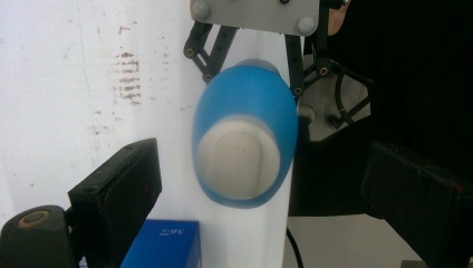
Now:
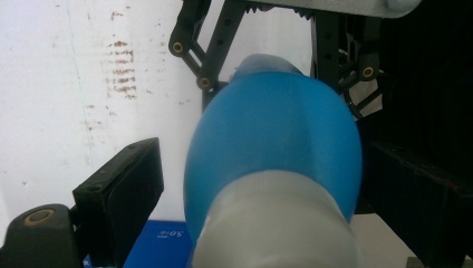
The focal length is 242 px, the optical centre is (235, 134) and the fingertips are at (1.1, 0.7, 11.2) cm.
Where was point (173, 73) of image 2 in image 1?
[175, 81]
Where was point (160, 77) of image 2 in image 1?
[163, 85]
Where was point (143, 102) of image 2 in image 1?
[147, 108]
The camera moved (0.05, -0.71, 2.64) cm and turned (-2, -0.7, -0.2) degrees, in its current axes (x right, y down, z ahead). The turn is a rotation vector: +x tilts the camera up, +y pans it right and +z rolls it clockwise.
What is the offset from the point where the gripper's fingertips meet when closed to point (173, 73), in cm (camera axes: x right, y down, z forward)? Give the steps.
Same point in image 1: (175, 81)
Lens distortion: small
Without the rotation = (175, 81) rotated by (2, 0.7, 0.2) degrees = (178, 72)
Shift in x = 178 − 173 = 5 px, too small to triangulate
Estimated depth ≈ 31.4 cm
Right of the camera = (x − centre x) × depth / focal length = (173 − 235) × 31.4 / 242 = -8.0 cm
Down from the camera = (y − centre y) × depth / focal length = (73 − 134) × 31.4 / 242 = -7.9 cm
Offset = (right, down, depth) − fingertips = (-8.0, -7.9, 31.4) − (1.1, 0.7, 11.2) = (-9.1, -8.6, 20.2) cm
Between the fingers? no
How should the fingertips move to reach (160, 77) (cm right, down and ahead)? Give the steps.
Same point in image 1: (163, 85)
Lens distortion: small
Without the rotation = (163, 85) rotated by (2, 0.7, 0.2) degrees = (166, 76)
Shift in x = 166 − 160 = 6 px, too small to triangulate
Estimated depth ≈ 31.6 cm
Right of the camera = (x − centre x) × depth / focal length = (160 − 235) × 31.6 / 242 = -9.8 cm
Down from the camera = (y − centre y) × depth / focal length = (77 − 134) × 31.6 / 242 = -7.4 cm
Offset = (right, down, depth) − fingertips = (-9.8, -7.4, 31.6) − (1.1, 0.7, 11.2) = (-10.9, -8.1, 20.4) cm
Between the fingers? no
